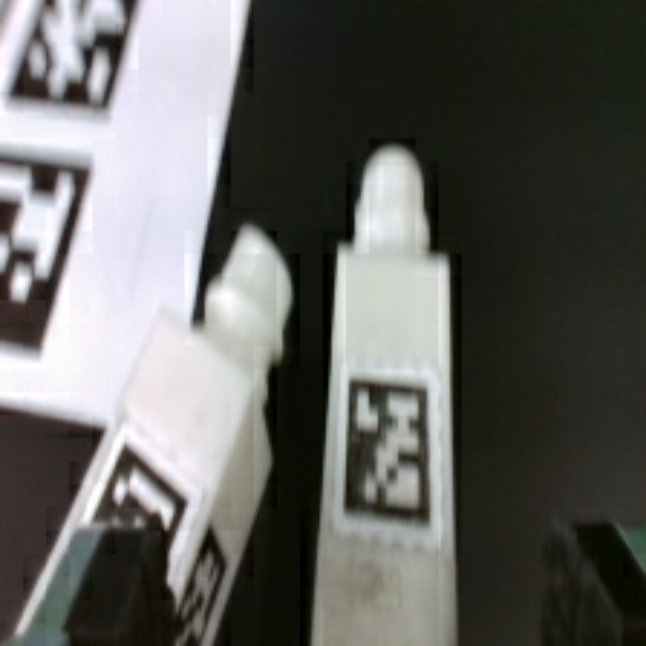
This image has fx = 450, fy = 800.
What depth would a depth sensor at the camera report for the point at (180, 217)? Use a full sentence. Relative to the camera, the point at (180, 217) sits at a depth of 16.8 cm.
What's the z-distance of the point at (113, 514) from the camera? Use a full sentence. As far as I can tell, the point at (113, 514) is 10.7 cm from the camera.
Depth of the point at (18, 315) from the viewer? Use a full sentence. As far as I can tell, the point at (18, 315) is 15.8 cm from the camera.
How far back from the lens is the point at (223, 609)? Use a full sentence. In this image, the depth of the point at (223, 609) is roughly 12.8 cm.
Depth-wise, how much farther is the point at (151, 62) than the point at (301, 468)? Use a full sentence. The extra depth of the point at (151, 62) over the point at (301, 468) is 5.3 cm.
What's the depth to the point at (177, 76)? Use a full sentence. In camera coordinates, the point at (177, 76) has a depth of 18.9 cm.
